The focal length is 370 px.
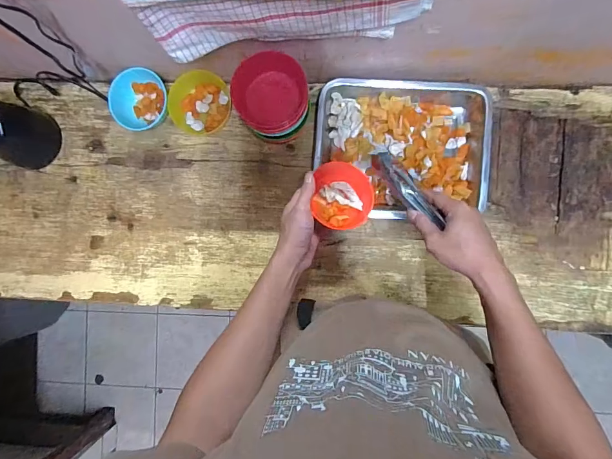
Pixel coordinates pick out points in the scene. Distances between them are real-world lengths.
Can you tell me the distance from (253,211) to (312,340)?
14.37 inches

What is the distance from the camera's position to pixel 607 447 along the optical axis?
14.72 inches

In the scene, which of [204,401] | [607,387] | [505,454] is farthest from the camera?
[607,387]

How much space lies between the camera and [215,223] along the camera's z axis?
0.722m

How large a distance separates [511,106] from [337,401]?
0.647 meters

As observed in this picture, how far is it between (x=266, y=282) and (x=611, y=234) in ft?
2.068

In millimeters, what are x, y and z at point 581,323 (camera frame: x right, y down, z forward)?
(494, 170, 682)

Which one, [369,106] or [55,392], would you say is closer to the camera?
[369,106]

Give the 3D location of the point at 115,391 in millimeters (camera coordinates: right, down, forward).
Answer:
(-793, 673, 1518)

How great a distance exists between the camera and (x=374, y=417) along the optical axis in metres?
0.275

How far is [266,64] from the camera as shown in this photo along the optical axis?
1.892 ft

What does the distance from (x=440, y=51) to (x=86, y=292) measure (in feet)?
2.572

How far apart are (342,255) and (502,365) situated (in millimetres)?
337

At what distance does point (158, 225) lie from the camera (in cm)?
73.0

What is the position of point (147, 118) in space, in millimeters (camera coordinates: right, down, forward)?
(-316, -220, 730)

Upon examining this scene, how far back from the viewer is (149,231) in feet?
2.401

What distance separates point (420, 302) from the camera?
27.30 inches

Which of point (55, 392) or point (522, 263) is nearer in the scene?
point (522, 263)

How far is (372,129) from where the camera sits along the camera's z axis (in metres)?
0.696

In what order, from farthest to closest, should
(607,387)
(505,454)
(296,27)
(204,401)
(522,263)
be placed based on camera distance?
(607,387), (522,263), (296,27), (204,401), (505,454)

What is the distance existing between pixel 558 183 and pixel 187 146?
2.279 feet

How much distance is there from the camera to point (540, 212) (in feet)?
2.257
